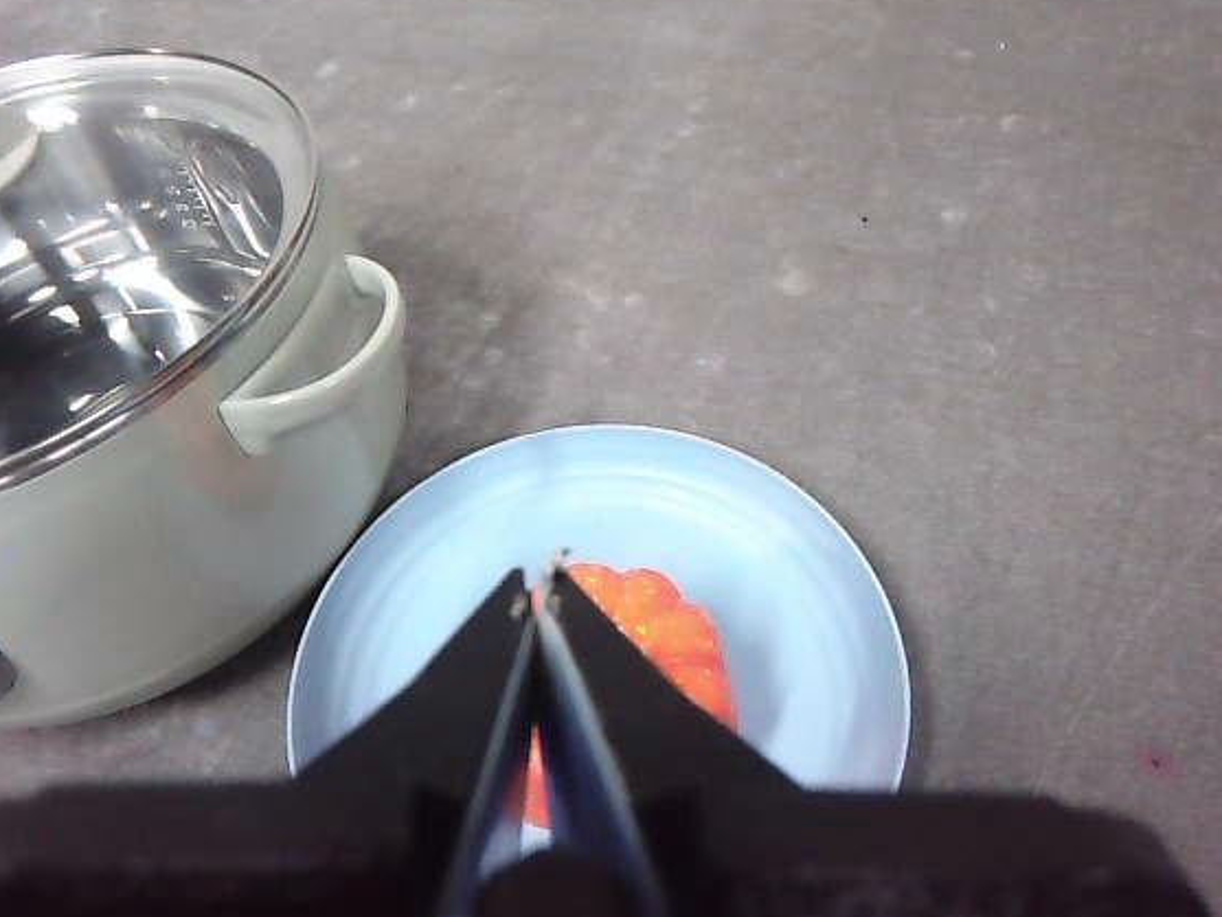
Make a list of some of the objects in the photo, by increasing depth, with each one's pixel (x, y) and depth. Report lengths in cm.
orange toy food: [674, 632], 29.0 cm
light blue plate: [817, 663], 33.3 cm

